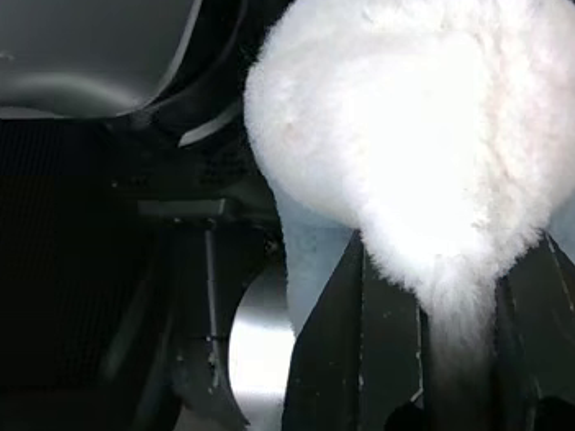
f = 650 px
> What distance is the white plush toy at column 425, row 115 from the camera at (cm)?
7.4 centimetres.
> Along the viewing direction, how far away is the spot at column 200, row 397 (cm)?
29.0 centimetres.
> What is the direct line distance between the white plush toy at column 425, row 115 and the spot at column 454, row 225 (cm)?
1.3 centimetres.
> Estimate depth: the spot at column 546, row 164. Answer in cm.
7.3 centimetres.
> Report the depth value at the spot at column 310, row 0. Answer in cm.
8.6 centimetres.
